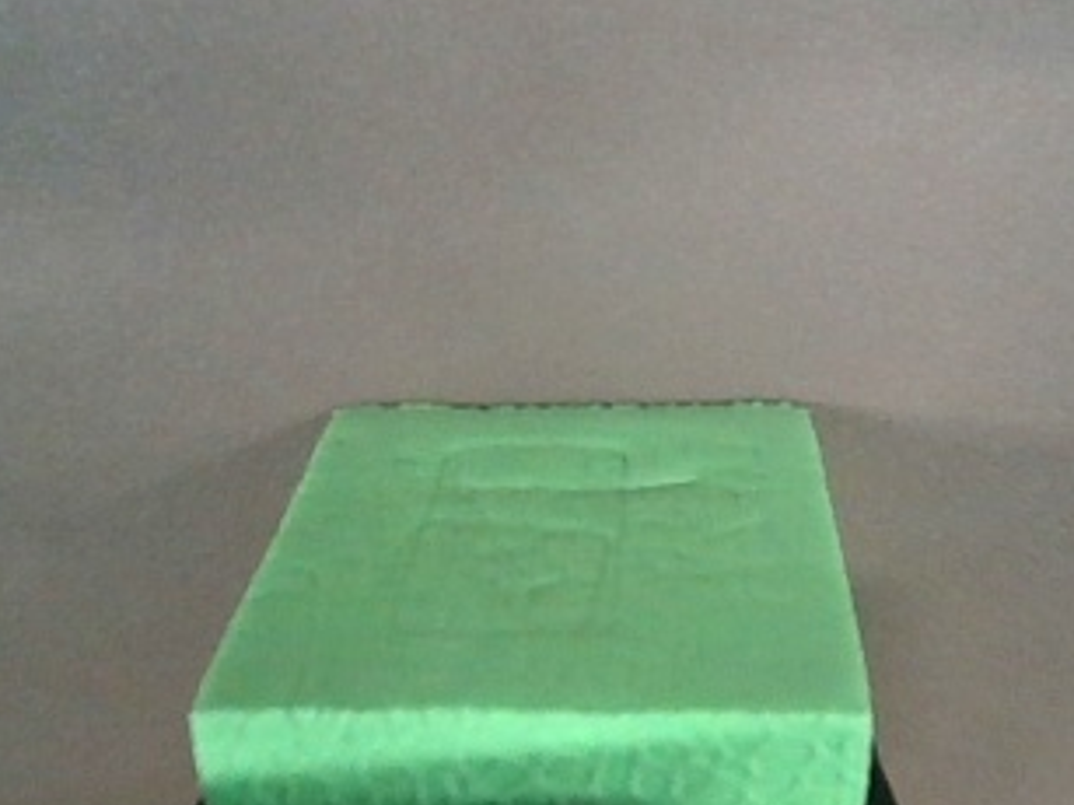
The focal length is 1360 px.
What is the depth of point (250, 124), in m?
0.159
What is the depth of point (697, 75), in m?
0.157
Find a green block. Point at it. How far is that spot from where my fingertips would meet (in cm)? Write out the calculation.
Where the fingertips would meet: at (559, 764), depth ≈ 16.4 cm
Green block: at (537, 722), depth ≈ 11.4 cm
Ahead = object depth - fingertip depth = 11.4 - 16.4 = -5.0 cm
Right of the fingertips ≈ 0.1 cm
Down from the fingertips ≈ -2.2 cm
Distance = √(ahead² + right² + down²) = √((-5.0)² + 0.1² + (-2.2)²) = 5.5 cm
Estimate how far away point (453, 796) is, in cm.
11.7
